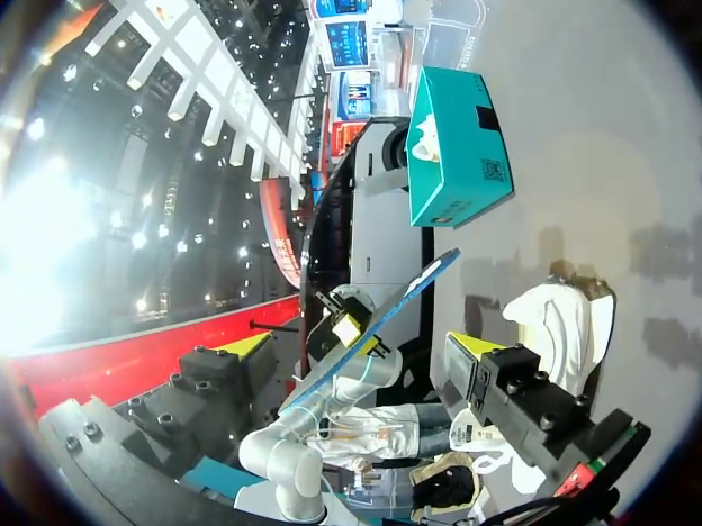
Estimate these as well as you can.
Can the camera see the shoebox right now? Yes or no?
yes
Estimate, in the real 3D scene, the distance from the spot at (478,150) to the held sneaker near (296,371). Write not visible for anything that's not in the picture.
not visible
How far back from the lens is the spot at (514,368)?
62 mm
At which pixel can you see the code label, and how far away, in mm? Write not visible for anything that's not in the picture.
(492,166), 341 mm
